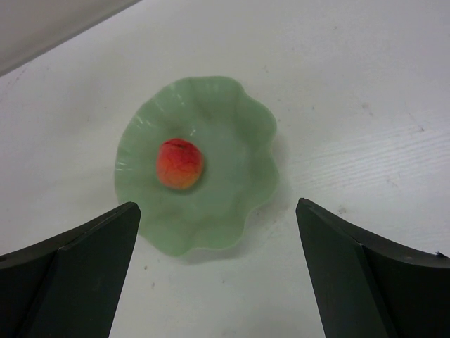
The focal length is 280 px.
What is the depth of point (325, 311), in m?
0.108
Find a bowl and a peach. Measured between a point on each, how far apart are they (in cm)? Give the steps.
Bowl: pixel (232, 127), depth ≈ 38.0 cm
Peach: pixel (180, 163), depth ≈ 35.0 cm
Gap across the image ≈ 8.4 cm
Depth gap = 38.0 − 35.0 = 3.0 cm
Total distance = √(gap across the image² + depth gap²) = √(8.4² + 3.0²) = 8.9 cm
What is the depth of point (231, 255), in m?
0.360
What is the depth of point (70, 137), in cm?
52.6
